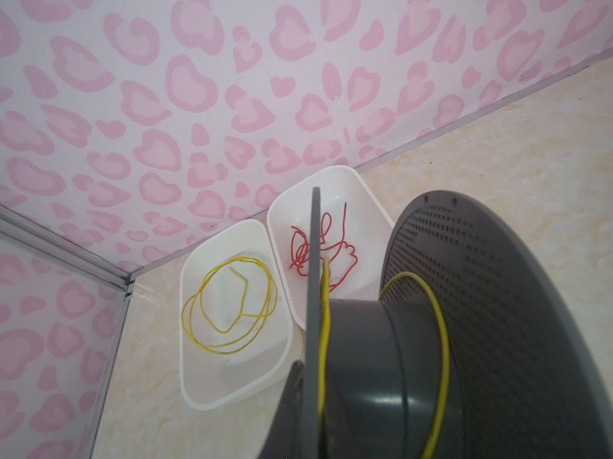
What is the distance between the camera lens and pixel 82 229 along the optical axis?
513mm

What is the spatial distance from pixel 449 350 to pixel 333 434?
0.067 m

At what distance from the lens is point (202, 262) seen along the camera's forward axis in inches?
18.07

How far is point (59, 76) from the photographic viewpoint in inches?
13.39

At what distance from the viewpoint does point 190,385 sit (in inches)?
12.97

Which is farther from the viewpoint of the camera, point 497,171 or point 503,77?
point 503,77

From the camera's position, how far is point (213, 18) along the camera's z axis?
32.9 centimetres

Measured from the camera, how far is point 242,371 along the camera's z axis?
0.369 m

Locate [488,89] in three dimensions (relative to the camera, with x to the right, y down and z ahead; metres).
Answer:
(0.330, -0.238, 0.464)

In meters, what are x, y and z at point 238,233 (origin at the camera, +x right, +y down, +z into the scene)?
(-0.119, 0.007, 0.452)

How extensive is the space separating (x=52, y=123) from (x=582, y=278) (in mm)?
709

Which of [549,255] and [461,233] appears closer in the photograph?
[461,233]

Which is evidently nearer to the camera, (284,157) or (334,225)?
(334,225)

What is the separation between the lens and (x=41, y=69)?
332mm

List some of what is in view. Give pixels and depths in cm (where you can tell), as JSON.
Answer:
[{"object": "grey spool", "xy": [488, 318], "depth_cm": 8.8}, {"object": "yellow cable", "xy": [326, 324]}]

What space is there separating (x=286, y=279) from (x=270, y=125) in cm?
24.8

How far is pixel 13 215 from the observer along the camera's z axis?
45.4cm

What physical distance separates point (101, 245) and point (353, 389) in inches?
25.41
